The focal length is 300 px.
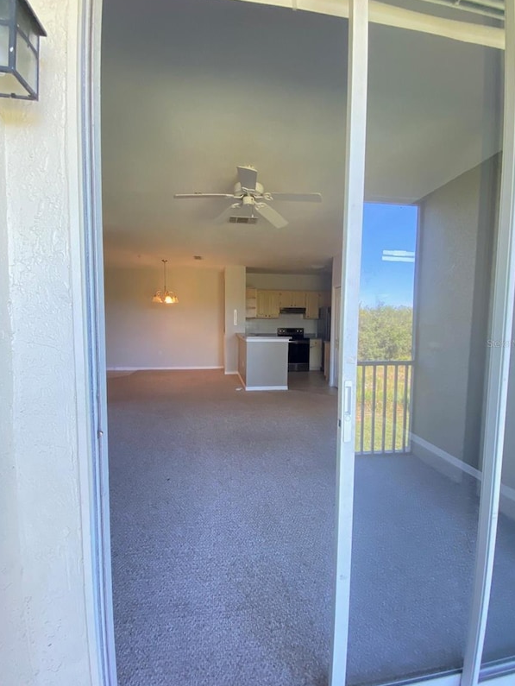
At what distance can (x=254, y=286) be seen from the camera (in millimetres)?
8446

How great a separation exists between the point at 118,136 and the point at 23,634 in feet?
9.05

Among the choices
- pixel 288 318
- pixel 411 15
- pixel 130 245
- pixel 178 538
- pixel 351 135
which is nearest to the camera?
pixel 351 135

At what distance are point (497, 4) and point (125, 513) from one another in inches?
123

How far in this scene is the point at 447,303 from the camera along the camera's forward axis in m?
1.62

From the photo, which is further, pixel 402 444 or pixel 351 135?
pixel 402 444

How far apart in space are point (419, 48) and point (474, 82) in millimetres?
307

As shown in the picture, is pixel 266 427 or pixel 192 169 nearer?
pixel 192 169

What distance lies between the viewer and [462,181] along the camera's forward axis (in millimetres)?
1625

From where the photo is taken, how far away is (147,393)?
5.47 meters

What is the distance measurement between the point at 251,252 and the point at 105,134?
12.0ft

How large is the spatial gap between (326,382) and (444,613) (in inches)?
215

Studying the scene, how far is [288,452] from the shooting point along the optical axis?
3095mm

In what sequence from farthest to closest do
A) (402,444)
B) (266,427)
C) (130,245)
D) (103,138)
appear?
(130,245)
(266,427)
(103,138)
(402,444)

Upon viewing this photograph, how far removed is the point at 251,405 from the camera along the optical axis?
15.7 ft

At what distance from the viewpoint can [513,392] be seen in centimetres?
143

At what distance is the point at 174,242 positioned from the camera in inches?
202

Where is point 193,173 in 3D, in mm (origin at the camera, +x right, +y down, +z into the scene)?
(-594, -1574, 2759)

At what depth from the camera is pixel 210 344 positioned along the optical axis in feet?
26.6

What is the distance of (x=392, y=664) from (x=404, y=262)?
5.09 ft

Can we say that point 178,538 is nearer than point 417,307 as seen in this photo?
No

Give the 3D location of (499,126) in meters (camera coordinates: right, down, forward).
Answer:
(0.89, -0.79, 1.10)

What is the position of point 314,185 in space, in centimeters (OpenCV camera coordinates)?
(57, -158, 302)
